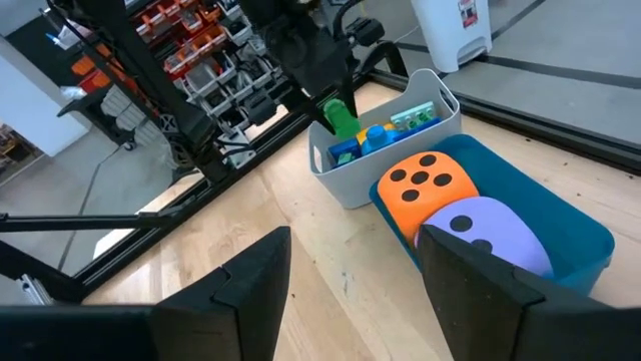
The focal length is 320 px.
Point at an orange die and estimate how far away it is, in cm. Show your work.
Position in the image: (426, 182)
Edges: (391, 214), (458, 164)
Span in pixels = sqrt((458 - 391)^2 + (214 - 164)^2) = 84 px
Physical span ≈ 7.8 cm
Distance from the camera = focal length * physical span / span in pixels = 320 * 7.8 / 84 = 29.7 cm
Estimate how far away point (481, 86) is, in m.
1.85
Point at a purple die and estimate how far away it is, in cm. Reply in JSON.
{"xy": [477, 219], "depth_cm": 25.8}
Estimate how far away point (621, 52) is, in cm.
153.1
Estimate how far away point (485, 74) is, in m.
1.91
